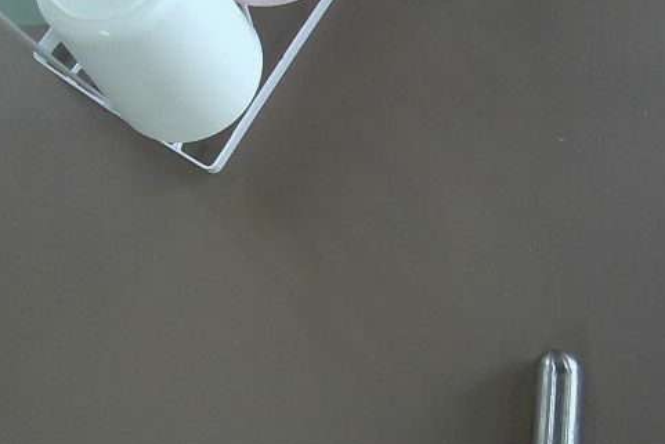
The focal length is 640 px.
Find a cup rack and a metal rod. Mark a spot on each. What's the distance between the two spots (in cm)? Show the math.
Cup rack: at (42, 50), depth ≈ 27.6 cm
Metal rod: at (555, 421), depth ≈ 33.4 cm
Offset across the image ≈ 29.9 cm
Depth offset = 33.4 - 27.6 = 5.8 cm
Total distance = √(offset across the image² + depth offset²) = √(29.9² + 5.8²) = 30.5 cm
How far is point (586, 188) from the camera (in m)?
0.370
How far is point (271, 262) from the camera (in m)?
0.370
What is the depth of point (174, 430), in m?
0.358
